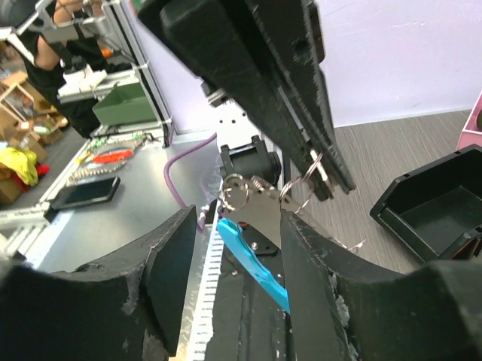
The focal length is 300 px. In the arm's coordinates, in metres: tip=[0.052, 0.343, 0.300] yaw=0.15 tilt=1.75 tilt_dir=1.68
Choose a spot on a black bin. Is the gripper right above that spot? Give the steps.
Black bin: at (429, 207)
Spot straight below the gripper: below the picture
Gap right in the picture: about 0.243 m
Gap up in the picture: about 0.221 m
Picture right, in the arm's axes = (cos(yaw), sin(yaw)) = (cos(0.15), sin(0.15)) = (0.989, 0.149)
Picture up, in the arm's axes = (-sin(yaw), cos(yaw)) = (-0.149, 0.989)
Move = gap right * picture right + gap up * picture up = 0.243 * (0.989, 0.149) + 0.221 * (-0.149, 0.989) = (0.207, 0.255) m
Goal = tip + move = (0.052, 0.343) + (0.207, 0.255) = (0.259, 0.598) m
Length of the move = sqrt(0.207^2 + 0.255^2) = 0.328 m
Lined up (within 0.02 m)? 0.328 >= 0.02, so no
